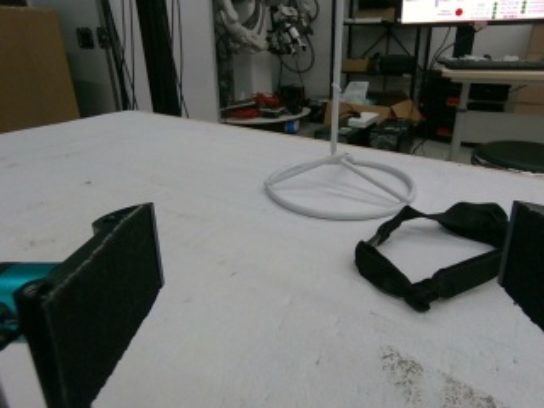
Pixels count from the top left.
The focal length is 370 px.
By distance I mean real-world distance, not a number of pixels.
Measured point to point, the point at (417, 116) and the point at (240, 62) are 149 cm apart.
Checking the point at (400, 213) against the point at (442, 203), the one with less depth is the point at (400, 213).
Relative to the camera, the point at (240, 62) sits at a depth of 308 cm.
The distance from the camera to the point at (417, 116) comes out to 264 cm.
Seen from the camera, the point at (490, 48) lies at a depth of 227 cm.
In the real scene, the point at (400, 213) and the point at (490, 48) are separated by 260 cm, point to point.
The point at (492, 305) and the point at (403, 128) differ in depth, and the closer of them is the point at (492, 305).
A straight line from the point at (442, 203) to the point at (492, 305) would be 13 cm long.
